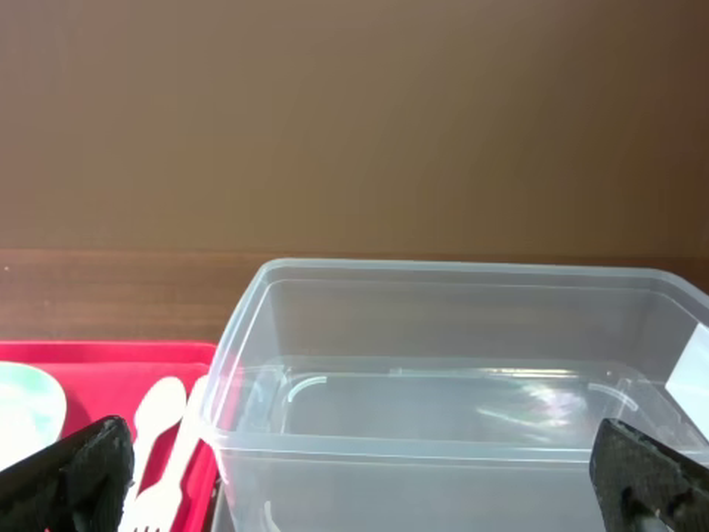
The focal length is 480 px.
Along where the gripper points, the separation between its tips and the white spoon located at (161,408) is 7.7 inches.
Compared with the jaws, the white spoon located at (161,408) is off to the left.
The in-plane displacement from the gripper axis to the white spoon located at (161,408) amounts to 5.7 inches to the left and 6.5 inches down.
